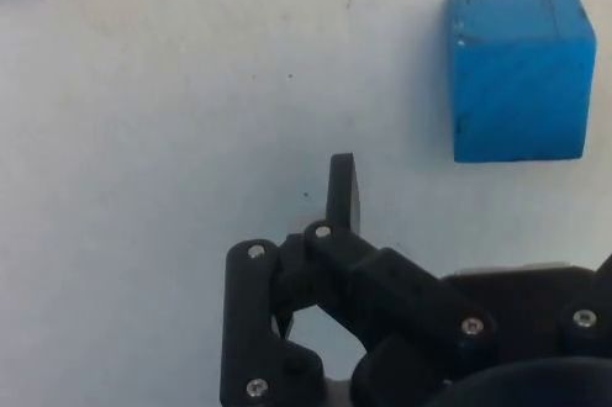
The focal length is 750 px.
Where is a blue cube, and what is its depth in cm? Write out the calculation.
Position in the image: (522, 43)
Endpoints: (450, 77), (592, 72)
Apparent size = √((592 − 450)² + (77 − 72)²) = 142 px
Physical size ≈ 4.8 cm
Depth = focal length × physical size / apparent size = 750 × 4.8 / 142 = 25.4 cm
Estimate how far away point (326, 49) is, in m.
0.312
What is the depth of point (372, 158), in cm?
34.5
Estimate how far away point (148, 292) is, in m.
0.404
